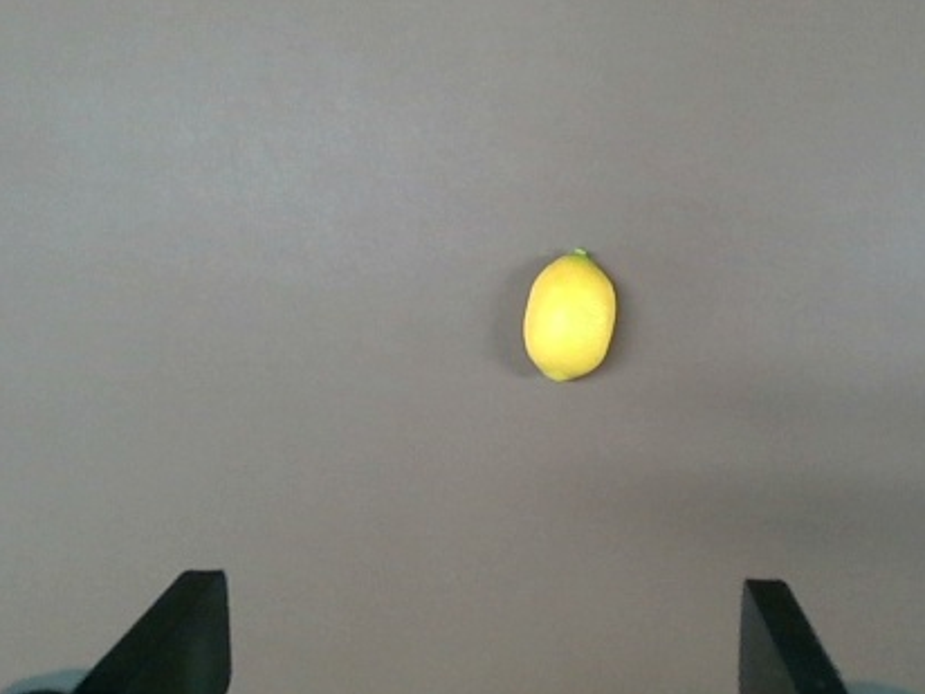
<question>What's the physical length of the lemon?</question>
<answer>roughly 0.093 m</answer>
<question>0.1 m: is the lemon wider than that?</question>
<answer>no</answer>
